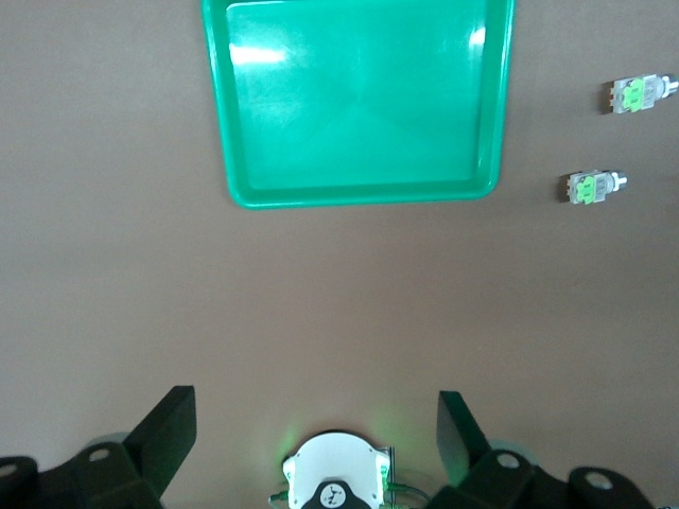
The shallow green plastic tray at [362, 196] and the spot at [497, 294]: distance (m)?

0.254

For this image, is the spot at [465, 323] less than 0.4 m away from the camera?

No

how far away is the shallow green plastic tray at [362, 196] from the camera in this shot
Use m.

0.523

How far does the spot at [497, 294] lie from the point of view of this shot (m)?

0.604

